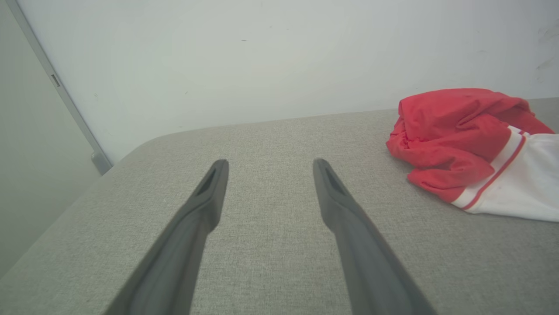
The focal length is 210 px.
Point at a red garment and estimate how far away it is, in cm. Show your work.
Pixel: (451, 134)
Endpoints: (437, 90), (493, 174)
Span in the image = √((493 − 437)² + (174 − 90)²) = 101 px
Real span ≈ 11.6 cm
Distance from the camera = focal length × real span / span in the image = 210 × 11.6 / 101 = 24.1 cm
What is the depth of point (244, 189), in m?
0.292
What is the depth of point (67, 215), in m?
0.322
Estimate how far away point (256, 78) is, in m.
0.641
